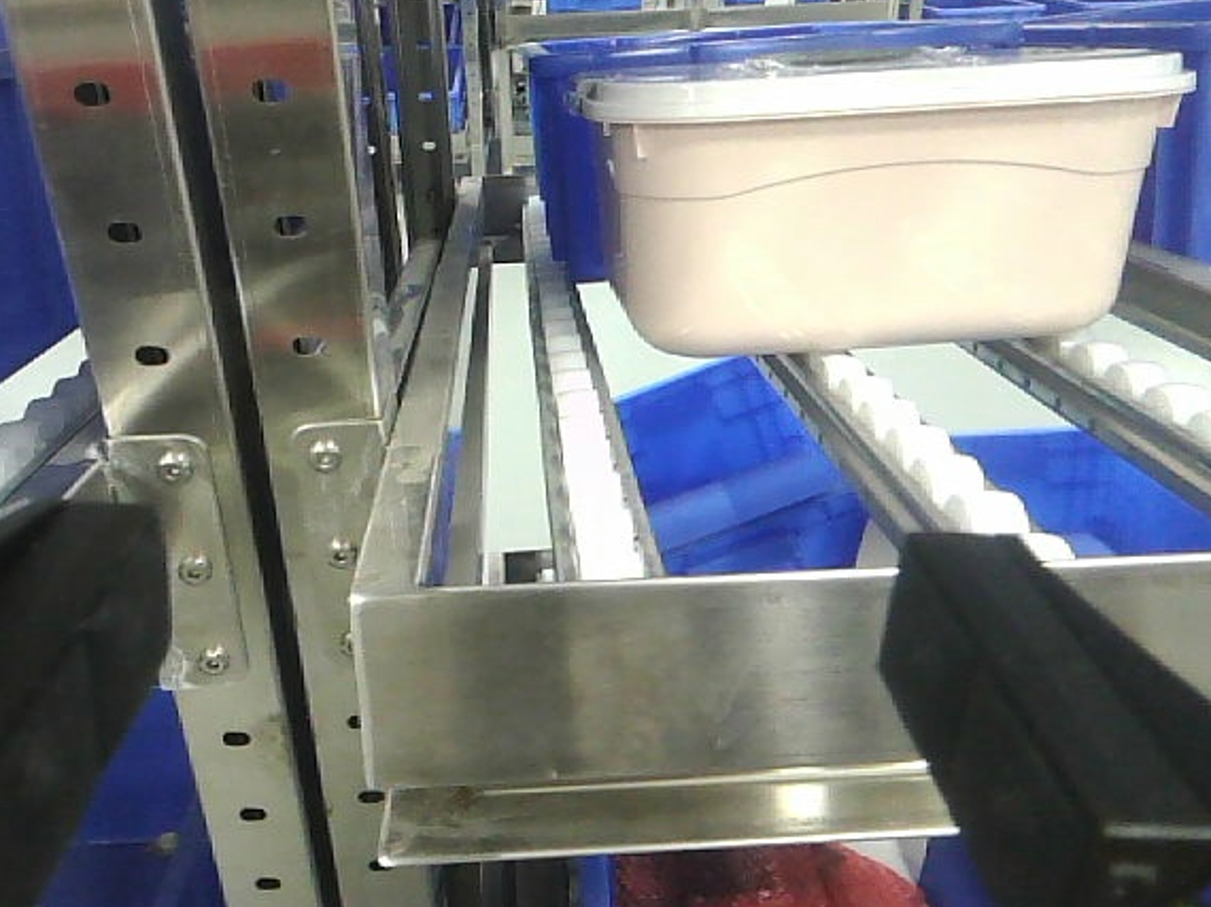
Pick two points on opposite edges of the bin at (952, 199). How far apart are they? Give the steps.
Actual span ≈ 27.8 cm
Edge pixels: (611, 214), (1139, 191)
Apparent span = √((1139 - 611)² + (214 - 191)²) = 529 px
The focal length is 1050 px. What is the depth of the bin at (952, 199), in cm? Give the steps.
Distance from the camera = focal length · actual span / apparent span = 1050 · 27.8 / 529 = 55.2 cm
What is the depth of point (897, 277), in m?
0.562
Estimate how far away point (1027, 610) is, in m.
0.095
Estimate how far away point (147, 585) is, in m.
0.108
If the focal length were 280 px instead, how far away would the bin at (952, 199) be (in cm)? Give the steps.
Distance from the camera = focal length · actual span / apparent span = 280 · 27.8 / 529 = 14.7 cm
